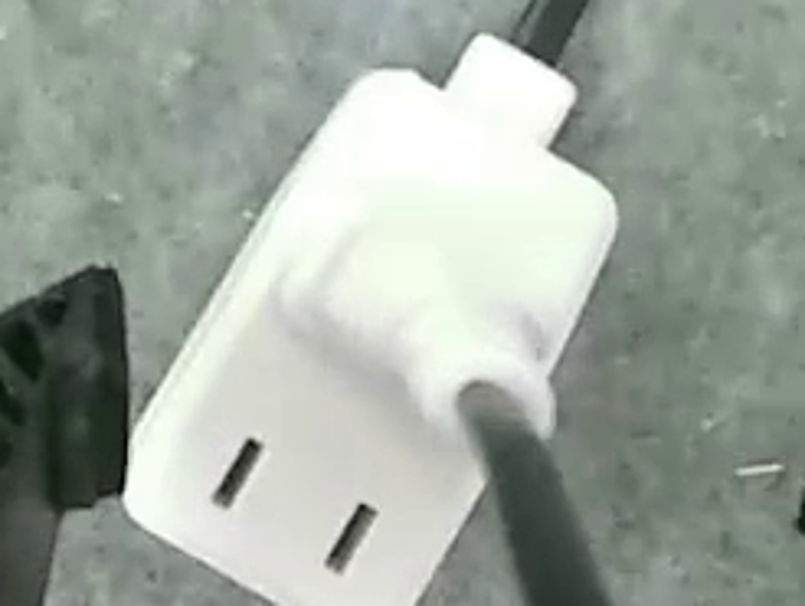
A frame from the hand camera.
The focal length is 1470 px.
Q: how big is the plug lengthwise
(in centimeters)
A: 5.8 cm
